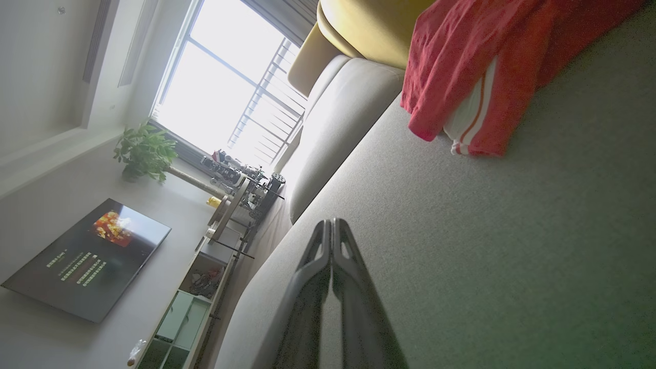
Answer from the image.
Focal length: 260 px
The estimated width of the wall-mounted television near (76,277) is 75 centimetres.
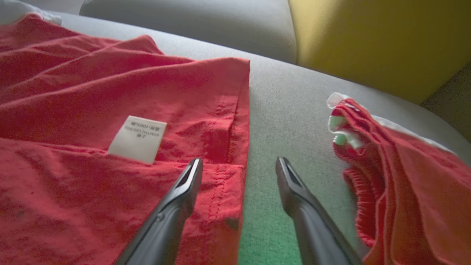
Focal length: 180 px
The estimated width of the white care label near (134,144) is 3 centimetres.
